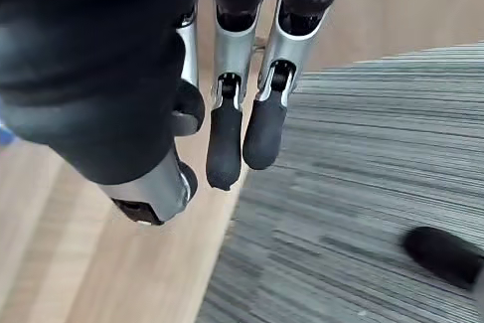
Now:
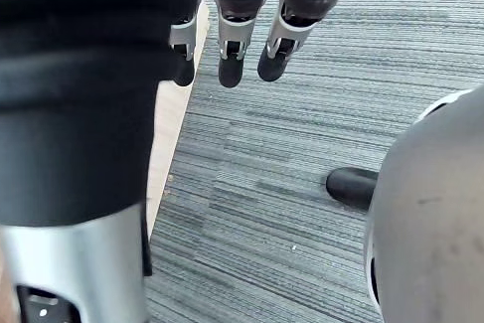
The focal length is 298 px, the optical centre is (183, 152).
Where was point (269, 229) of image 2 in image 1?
[334, 289]
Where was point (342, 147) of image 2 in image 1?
[421, 206]
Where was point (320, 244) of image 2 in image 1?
[393, 313]
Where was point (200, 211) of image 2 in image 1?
[258, 260]
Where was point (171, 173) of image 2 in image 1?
[233, 219]
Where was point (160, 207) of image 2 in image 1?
[220, 252]
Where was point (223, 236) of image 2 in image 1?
[281, 290]
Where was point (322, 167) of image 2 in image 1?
[397, 226]
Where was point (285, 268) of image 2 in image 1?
out of view
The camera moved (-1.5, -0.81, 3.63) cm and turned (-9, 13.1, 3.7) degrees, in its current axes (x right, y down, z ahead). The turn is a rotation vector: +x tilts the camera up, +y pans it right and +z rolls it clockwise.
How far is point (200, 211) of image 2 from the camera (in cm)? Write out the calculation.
Same point in image 1: (258, 260)
Lens distortion: small
Corrected for the turn = (258, 260) rotated by (9, -13.1, -3.7) degrees = (191, 204)
Parallax in x = 191 - 200 = -9 px, too small to triangulate
Depth by eye: about 65.6 cm
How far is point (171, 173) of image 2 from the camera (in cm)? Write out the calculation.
Same point in image 1: (233, 219)
Lens distortion: small
Corrected for the turn = (233, 219) rotated by (9, -13.1, -3.7) degrees = (167, 169)
Parallax in x = 167 - 171 = -4 px, too small to triangulate
Depth by eye: about 70.2 cm
